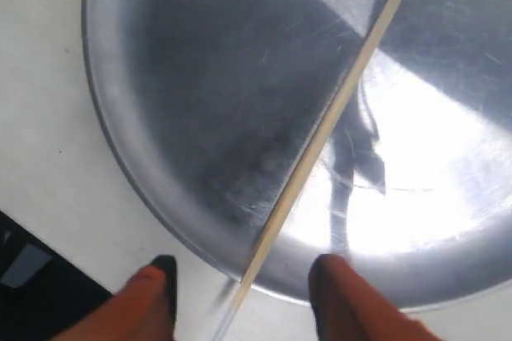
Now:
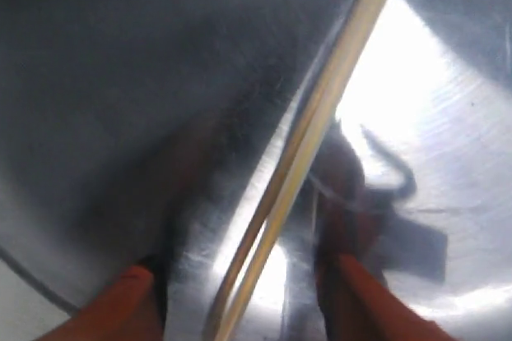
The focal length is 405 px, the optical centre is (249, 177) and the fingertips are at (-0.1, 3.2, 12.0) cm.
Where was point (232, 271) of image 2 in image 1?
[270, 219]
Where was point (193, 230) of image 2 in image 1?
[247, 192]
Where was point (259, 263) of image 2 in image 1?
[283, 212]
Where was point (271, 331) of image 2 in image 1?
[289, 261]
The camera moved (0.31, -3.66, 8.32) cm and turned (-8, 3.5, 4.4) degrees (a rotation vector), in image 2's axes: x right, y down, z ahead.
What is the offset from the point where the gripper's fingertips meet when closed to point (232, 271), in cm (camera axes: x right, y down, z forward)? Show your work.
Match in image 1: (270, 219)
Lens distortion: small
With the camera's turn undone = (270, 219) rotated by (8, -3.5, -4.4) degrees = (246, 162)
Shift in y = 162 − 271 = -109 px
Pixels from centre = 162 − 177 = -15 px
Depth = (focal length × move down − pixels from centre × move ahead) ÷ shift = (405 × (-3.66) − (-15) × 8.32) ÷ (-109) = (-1482.3 − (-124.8)) ÷ (-109) = -1357.5 ÷ (-109) = 12.5 cm
Right of the camera = (x − centre x) × depth ÷ focal length = (232 − 249) × 12.5 ÷ 405 = -0.5 cm
Down from the camera = (y − centre y) × depth ÷ focal length = (271 − 177) × 12.5 ÷ 405 = 2.9 cm
From the fingertips = (right, down, depth) − fingertips = (-0.5, 2.9, 12.5) − (-0.1, 3.2, 12.0) = (-0.4, -0.3, 0.5) cm
Between the fingers? maybe
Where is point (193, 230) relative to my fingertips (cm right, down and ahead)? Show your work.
Match in image 1: (247, 192)
Lens distortion: small
With the camera's turn undone = (247, 192) rotated by (8, -3.5, -4.4) degrees = (221, 136)
Shift in y = 136 − 230 = -94 px
Pixels from centre = 136 − 177 = -41 px
Depth = (focal length × move down − pixels from centre × move ahead) ÷ shift = (405 × (-3.66) − (-41) × 8.32) ÷ (-94) = (-1482.3 − (-341.12)) ÷ (-94) = -1141.18 ÷ (-94) = 12.1 cm
Right of the camera = (x − centre x) × depth ÷ focal length = (193 − 249) × 12.1 ÷ 405 = -1.7 cm
Down from the camera = (y − centre y) × depth ÷ focal length = (230 − 177) × 12.1 ÷ 405 = 1.6 cm
From the fingertips = (right, down, depth) − fingertips = (-1.7, 1.6, 12.1) − (-0.1, 3.2, 12.0) = (-1.6, -1.6, 0.1) cm
Between the fingers? maybe
